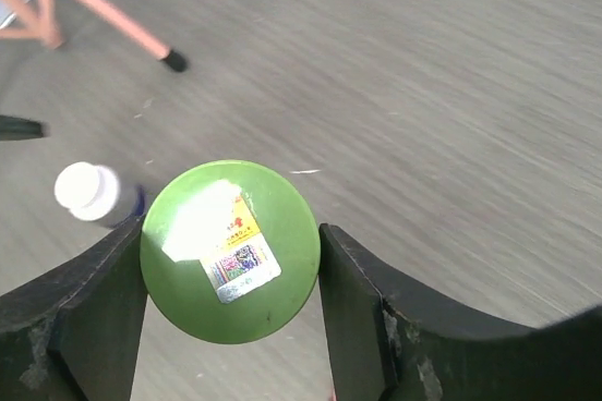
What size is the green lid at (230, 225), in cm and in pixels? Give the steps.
Actual size ≈ 4.9 cm
Endpoints: (230, 160), (230, 343)
Size in the image = 343 - 160 = 183 px
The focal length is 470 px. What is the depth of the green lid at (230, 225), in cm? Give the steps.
Distance from the camera = focal length × actual size / size in the image = 470 × 4.9 / 183 = 12.6 cm
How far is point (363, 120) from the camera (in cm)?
43.4
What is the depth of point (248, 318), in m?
0.125
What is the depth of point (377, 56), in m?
0.448
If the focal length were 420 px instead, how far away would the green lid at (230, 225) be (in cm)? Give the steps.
Distance from the camera = focal length × actual size / size in the image = 420 × 4.9 / 183 = 11.2 cm
